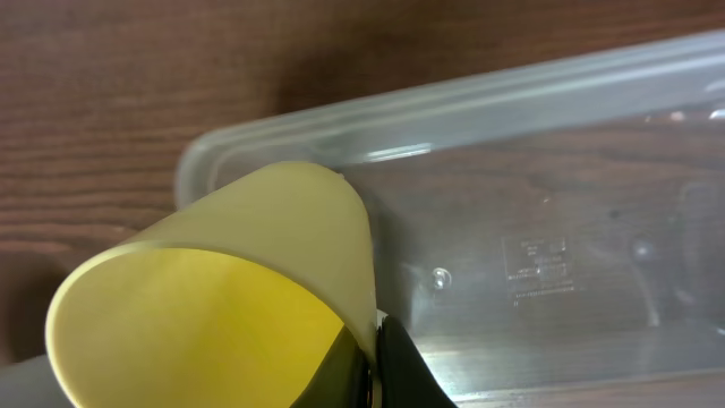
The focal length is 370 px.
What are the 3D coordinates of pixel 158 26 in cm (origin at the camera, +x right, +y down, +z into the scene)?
(-13.3, -11.4, 23.3)

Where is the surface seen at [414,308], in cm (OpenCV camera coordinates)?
(3.0, 6.5, 23.0)

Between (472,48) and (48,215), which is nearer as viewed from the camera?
(472,48)

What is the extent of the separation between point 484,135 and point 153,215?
21.7 cm

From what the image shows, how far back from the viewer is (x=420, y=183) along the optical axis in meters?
0.23

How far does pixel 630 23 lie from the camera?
0.21 meters

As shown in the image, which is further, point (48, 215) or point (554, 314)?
point (48, 215)

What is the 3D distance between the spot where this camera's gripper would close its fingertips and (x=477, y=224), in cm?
14.7

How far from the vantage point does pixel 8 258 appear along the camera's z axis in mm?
251

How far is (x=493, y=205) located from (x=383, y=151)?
0.243 feet

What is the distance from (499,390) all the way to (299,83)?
228 mm

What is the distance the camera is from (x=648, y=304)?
0.22 m

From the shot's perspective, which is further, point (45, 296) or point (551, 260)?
point (45, 296)

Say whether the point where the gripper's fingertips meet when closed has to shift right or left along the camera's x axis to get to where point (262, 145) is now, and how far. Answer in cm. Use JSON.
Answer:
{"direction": "left", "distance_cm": 6.4}

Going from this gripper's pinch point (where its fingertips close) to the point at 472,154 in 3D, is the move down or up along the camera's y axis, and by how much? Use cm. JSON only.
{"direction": "up", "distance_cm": 6.4}

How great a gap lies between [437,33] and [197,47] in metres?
0.15

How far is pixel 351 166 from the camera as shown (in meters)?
0.23

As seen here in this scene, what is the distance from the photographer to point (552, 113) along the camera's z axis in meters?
0.22

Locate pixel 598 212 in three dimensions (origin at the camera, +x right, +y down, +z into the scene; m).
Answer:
(0.138, 0.005, 0.217)

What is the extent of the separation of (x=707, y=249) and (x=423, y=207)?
16.8 centimetres

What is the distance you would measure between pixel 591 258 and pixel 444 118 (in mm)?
122

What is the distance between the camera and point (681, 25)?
20.7 centimetres

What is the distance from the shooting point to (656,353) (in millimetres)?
219

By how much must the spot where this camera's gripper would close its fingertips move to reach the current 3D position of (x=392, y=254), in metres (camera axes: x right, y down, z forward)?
(0.017, -0.003, 0.133)

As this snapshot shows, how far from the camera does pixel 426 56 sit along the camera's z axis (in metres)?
0.22
